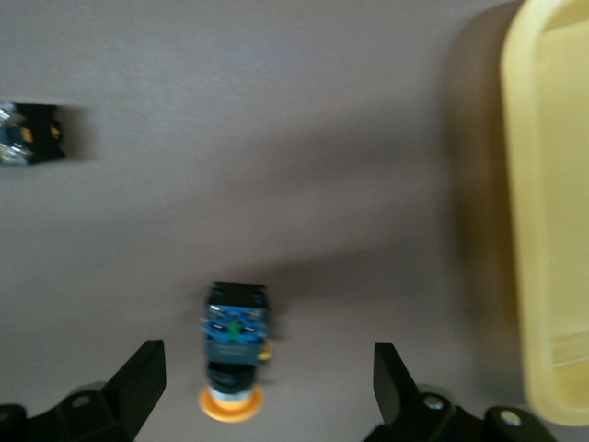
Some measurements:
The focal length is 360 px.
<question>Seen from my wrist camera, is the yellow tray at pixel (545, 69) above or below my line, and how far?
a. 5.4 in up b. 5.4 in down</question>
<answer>a. 5.4 in up</answer>
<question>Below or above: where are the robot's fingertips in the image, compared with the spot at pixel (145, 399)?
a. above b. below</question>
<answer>a. above</answer>
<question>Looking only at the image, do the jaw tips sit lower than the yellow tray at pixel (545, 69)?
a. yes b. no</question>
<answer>a. yes</answer>
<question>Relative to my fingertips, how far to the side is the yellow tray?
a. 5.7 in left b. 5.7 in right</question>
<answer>b. 5.7 in right</answer>
